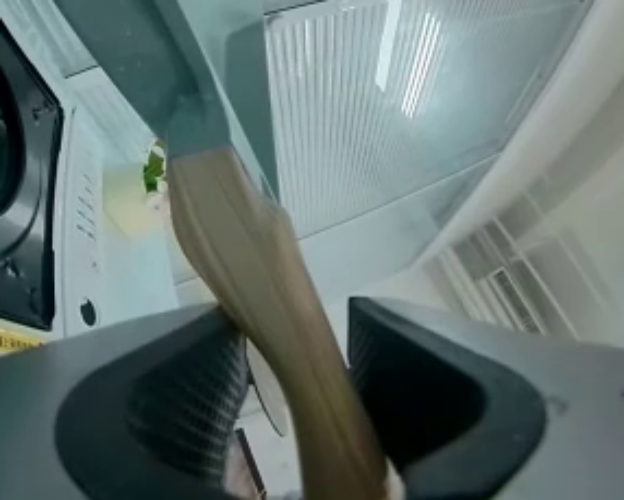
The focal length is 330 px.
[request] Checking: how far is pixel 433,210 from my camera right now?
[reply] Around 211.8cm.
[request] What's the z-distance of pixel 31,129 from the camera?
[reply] Pixel 31,129 sits about 20.9cm away.
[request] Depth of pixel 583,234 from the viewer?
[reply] Its depth is about 250.3cm.
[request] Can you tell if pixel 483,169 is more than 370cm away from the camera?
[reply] no
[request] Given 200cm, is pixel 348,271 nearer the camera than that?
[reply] no
